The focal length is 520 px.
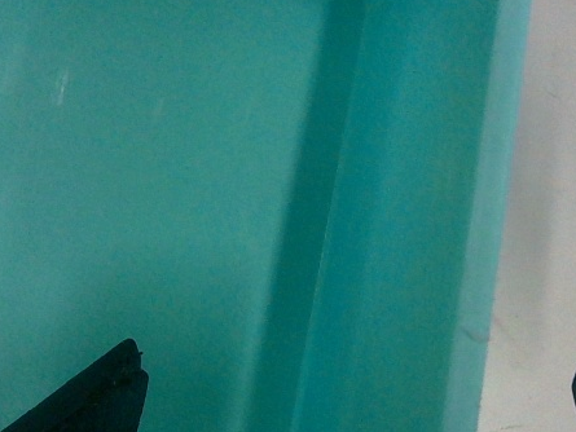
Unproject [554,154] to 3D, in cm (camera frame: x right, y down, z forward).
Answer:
(8.4, -1.9, 16.1)

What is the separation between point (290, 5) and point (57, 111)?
3.12 inches

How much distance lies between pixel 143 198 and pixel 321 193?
5.3 cm

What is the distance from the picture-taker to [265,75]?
0.545ft

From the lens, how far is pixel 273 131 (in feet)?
0.534

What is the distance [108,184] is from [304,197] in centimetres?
5.8

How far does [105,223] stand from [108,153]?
0.070 feet

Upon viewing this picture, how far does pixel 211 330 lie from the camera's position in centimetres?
15.0

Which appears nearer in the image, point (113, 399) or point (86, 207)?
point (113, 399)

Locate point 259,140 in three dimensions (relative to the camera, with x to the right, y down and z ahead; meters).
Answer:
(-0.009, -0.023, 0.162)

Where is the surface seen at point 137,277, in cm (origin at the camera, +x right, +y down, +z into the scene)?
(-4.4, 1.8, 15.2)

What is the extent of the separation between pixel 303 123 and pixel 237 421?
9.1cm

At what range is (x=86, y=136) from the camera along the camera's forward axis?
15.9cm

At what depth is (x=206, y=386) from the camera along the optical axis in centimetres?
14.7

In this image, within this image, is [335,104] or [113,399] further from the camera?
[335,104]

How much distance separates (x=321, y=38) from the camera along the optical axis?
0.554ft

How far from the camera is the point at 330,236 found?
0.509ft

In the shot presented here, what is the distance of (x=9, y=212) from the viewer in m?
0.154

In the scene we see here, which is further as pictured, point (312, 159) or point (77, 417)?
point (312, 159)

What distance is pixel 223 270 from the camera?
0.154m

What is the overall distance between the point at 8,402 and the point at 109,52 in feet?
0.350
